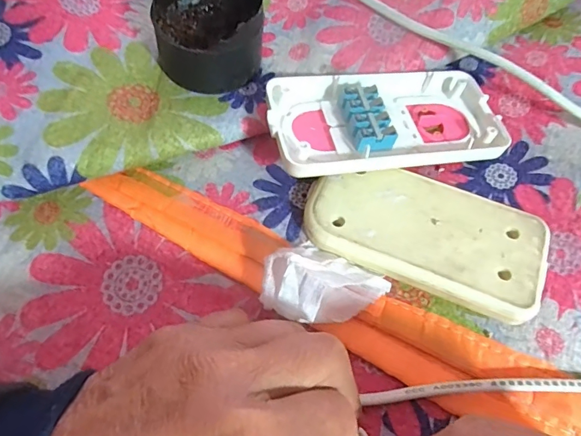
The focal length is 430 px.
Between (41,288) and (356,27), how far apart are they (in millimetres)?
221

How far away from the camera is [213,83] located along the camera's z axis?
0.231m

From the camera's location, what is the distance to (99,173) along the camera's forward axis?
0.214 meters

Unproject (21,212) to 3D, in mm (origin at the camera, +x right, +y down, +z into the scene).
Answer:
(-140, -3, 223)

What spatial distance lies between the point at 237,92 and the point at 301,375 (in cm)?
16.0

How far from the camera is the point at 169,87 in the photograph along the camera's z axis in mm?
236

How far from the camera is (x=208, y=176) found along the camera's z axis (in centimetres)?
23.0

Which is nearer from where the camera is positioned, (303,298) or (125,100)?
(303,298)

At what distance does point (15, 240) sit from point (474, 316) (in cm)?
23.0

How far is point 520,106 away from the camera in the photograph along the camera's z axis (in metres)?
0.251

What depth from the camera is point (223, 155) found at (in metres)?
0.237

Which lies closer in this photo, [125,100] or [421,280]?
[421,280]

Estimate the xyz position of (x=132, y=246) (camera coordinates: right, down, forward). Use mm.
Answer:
(-81, 15, 219)

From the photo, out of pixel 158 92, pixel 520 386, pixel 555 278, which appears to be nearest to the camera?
pixel 520 386

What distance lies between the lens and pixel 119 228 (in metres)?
0.222

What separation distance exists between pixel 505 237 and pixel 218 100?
0.165 meters

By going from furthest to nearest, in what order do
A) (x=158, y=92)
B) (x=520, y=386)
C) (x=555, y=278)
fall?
(x=158, y=92), (x=555, y=278), (x=520, y=386)

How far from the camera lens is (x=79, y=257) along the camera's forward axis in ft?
0.711

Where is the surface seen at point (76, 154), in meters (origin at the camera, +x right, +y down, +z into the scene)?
(-0.104, -0.031, 0.208)

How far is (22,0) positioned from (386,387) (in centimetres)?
28.0

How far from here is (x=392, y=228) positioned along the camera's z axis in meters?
0.206

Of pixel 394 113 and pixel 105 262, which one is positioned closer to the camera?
pixel 105 262

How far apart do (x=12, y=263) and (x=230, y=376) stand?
148mm
